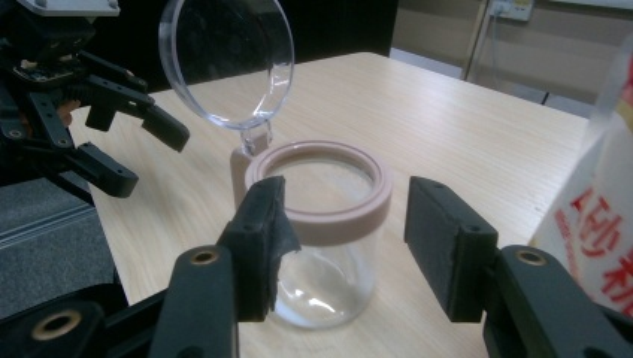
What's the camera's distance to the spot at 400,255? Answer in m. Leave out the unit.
0.254
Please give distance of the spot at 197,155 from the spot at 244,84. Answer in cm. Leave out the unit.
19.5
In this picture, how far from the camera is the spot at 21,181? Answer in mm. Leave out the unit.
1360
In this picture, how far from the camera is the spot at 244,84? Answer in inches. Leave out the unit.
7.9
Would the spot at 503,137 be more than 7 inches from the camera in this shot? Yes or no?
yes
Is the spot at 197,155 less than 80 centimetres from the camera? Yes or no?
yes
